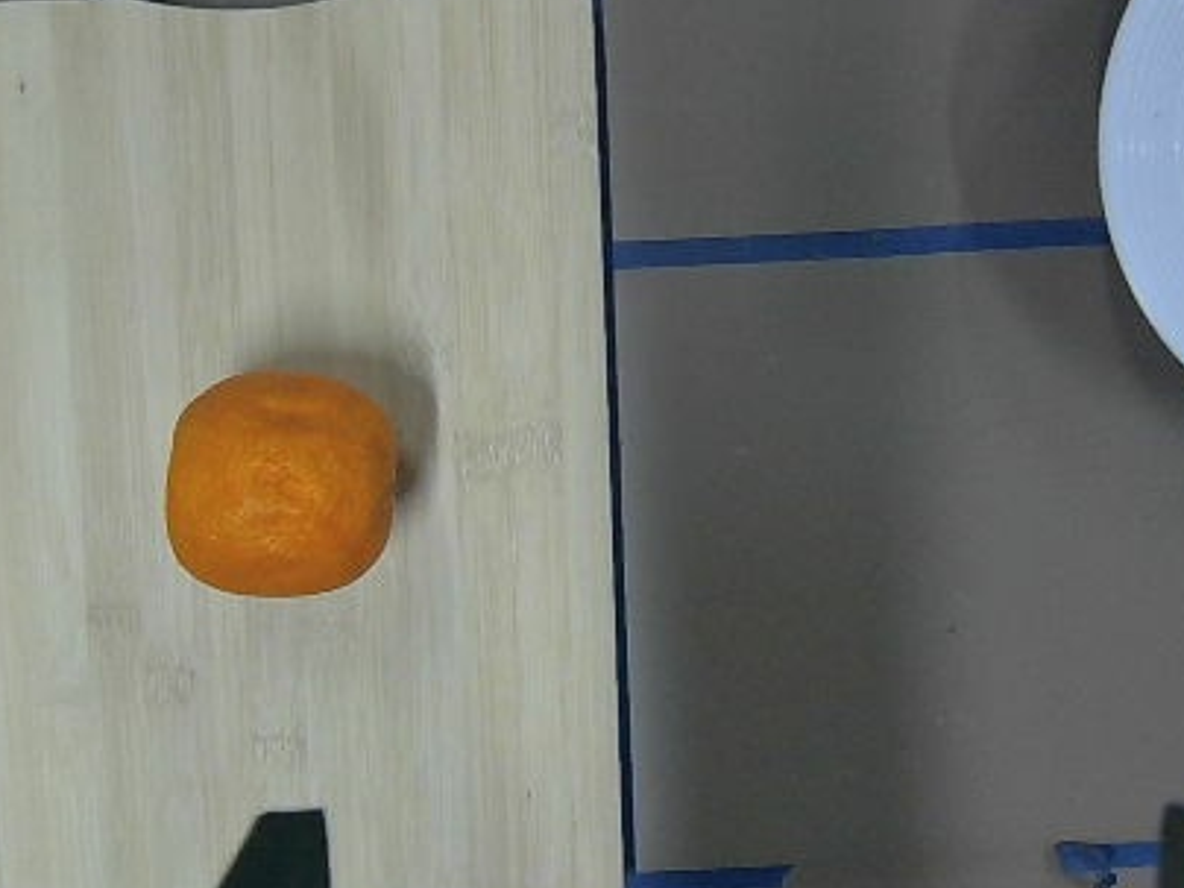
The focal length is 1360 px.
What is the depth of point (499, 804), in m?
0.494
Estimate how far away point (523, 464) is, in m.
0.482
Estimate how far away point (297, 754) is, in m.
0.487
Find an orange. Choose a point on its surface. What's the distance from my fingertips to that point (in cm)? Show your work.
Where the fingertips would meet: at (731, 843), depth ≈ 16.0 cm
Orange: at (282, 455), depth ≈ 43.0 cm
Forward = object depth − fingertip depth = 43.0 − 16.0 = 27.0 cm
Right of the fingertips ≈ -12.2 cm
Down from the fingertips ≈ -2.5 cm
Distance = √(forward² + right² + down²) = √(27.0² + (-12.2)² + (-2.5)²) = 29.7 cm
